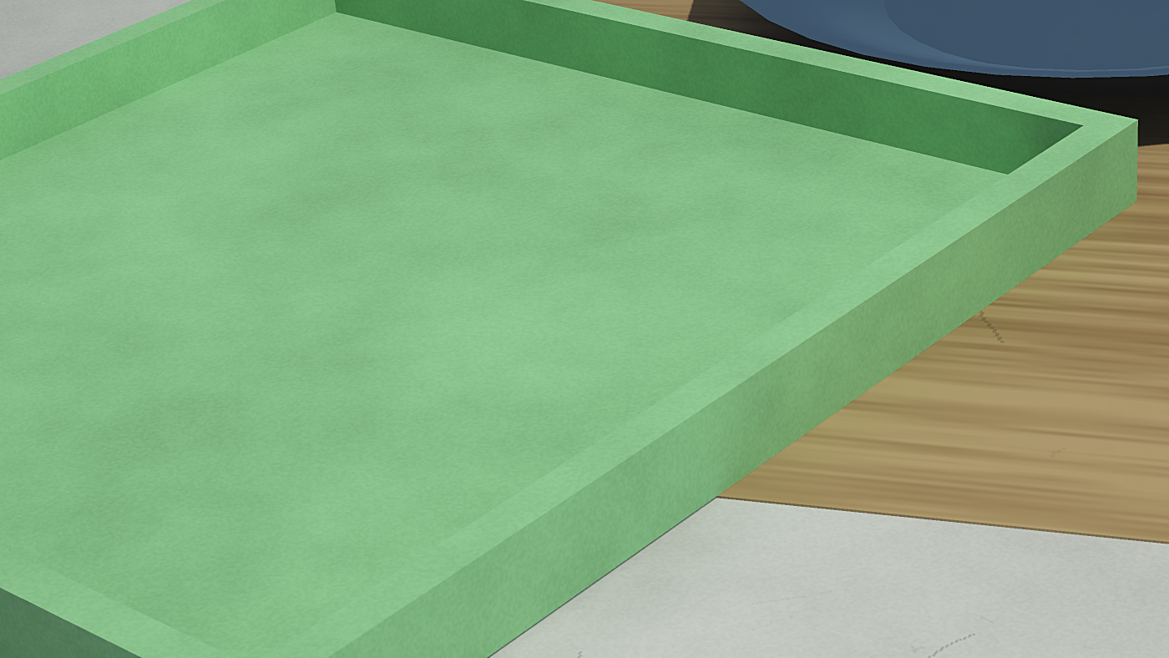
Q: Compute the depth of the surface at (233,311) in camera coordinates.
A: ~0.499 meters
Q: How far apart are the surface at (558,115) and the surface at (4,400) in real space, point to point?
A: ~0.153 meters
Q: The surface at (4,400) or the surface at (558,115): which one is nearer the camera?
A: the surface at (4,400)
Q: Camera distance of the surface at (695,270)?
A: ~0.498 meters
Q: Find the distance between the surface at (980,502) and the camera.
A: ~0.420 meters
